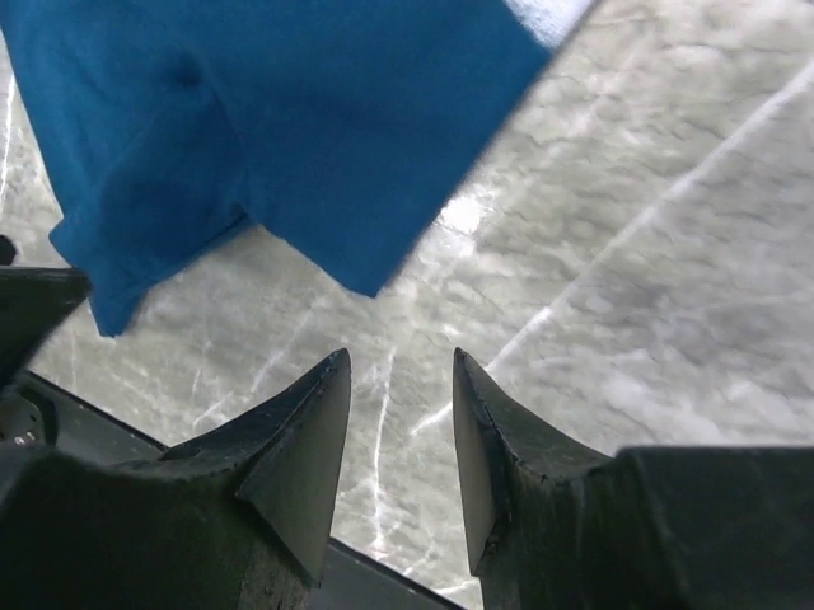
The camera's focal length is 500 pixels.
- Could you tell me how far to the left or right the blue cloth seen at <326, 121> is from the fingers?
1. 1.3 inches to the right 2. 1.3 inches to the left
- 2
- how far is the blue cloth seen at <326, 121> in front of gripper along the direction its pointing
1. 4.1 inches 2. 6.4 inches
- 1
